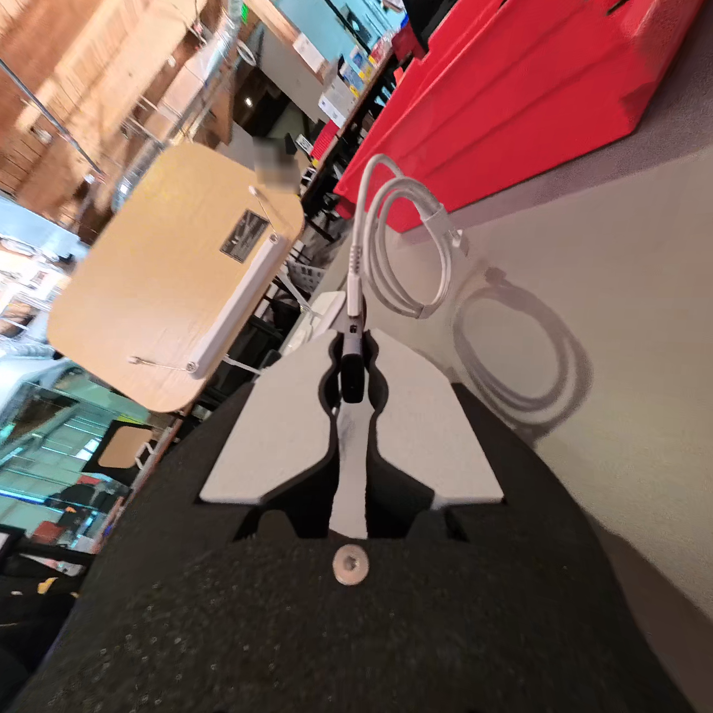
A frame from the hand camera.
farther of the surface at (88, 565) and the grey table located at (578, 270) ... the surface at (88, 565)
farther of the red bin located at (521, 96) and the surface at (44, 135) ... the surface at (44, 135)
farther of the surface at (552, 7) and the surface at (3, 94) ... the surface at (3, 94)
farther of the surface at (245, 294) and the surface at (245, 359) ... the surface at (245, 359)
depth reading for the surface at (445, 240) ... 6.8 inches
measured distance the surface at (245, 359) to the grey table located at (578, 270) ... 68.4 inches
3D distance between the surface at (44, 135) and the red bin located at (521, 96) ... 205.5 inches
